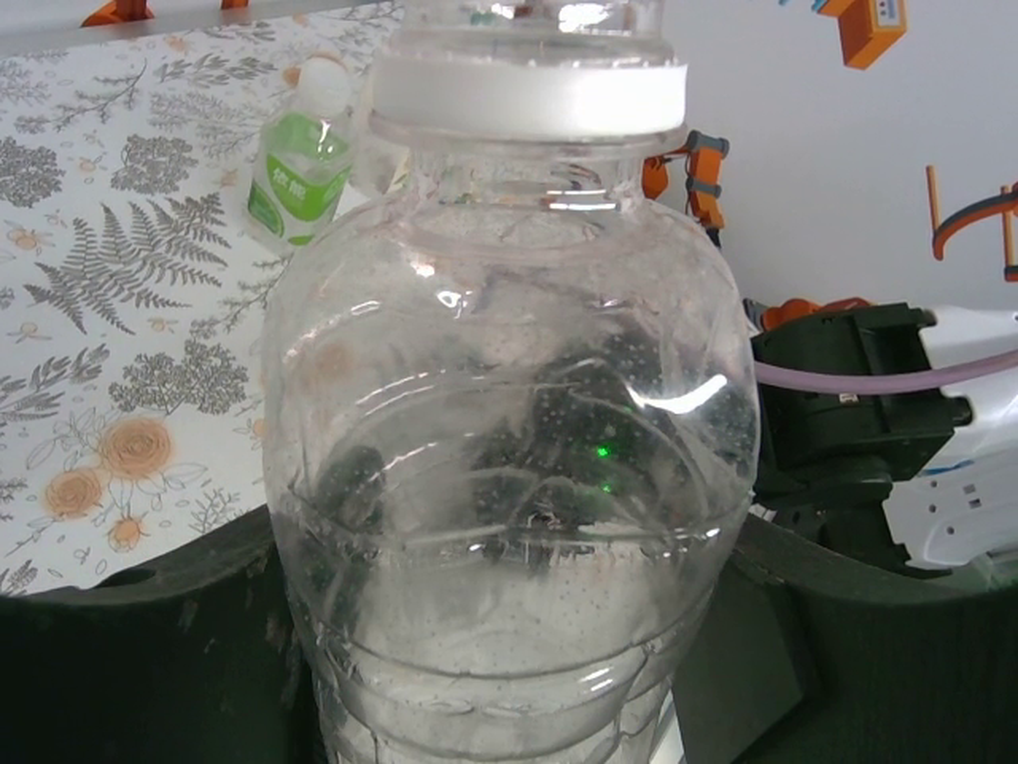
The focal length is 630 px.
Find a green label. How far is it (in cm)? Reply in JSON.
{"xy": [263, 210], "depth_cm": 47.0}
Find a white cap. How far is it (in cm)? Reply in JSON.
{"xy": [323, 86], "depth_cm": 39.3}
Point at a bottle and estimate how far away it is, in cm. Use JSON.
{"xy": [303, 167], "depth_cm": 42.9}
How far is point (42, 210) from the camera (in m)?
0.435
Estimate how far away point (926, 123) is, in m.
0.617
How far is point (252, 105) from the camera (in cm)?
56.2
